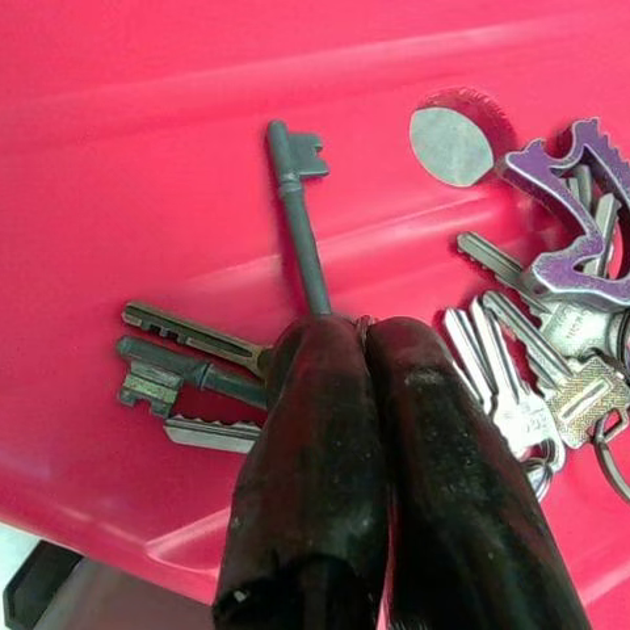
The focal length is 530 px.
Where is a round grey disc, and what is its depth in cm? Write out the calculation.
Location: (452, 147)
Endpoints: (415, 111), (480, 176)
Size in the image = √((480 − 415)² + (176 − 111)²) = 92 px
Physical size ≈ 2.5 cm
Depth = focal length × physical size ÷ size in the image = 530 × 2.5 ÷ 92 = 14.4 cm
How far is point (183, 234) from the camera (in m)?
0.118
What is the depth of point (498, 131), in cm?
15.0
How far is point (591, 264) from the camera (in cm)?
13.4
